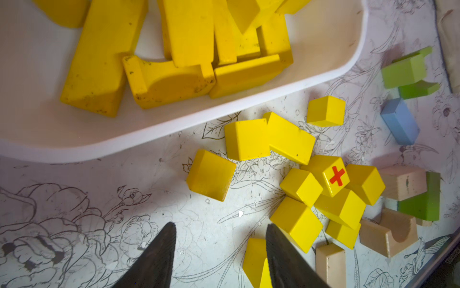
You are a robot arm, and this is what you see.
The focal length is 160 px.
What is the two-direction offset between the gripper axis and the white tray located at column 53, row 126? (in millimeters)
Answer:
It's 97 millimeters left and 53 millimeters up.
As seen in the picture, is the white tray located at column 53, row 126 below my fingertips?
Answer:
No.
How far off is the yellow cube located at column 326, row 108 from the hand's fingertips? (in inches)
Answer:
About 6.0 inches straight-line.
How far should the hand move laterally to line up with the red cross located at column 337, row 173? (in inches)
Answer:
Just about 4.6 inches right.
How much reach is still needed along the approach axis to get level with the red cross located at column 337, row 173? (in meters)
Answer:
I'd say 0.069 meters.
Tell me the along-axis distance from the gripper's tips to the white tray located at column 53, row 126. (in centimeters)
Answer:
2.4 centimeters or so.
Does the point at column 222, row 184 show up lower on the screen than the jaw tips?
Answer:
No.
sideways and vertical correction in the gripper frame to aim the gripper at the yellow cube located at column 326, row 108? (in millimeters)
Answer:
It's 107 millimeters right and 42 millimeters up.
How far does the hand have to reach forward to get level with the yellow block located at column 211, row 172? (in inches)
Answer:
1.5 inches more.
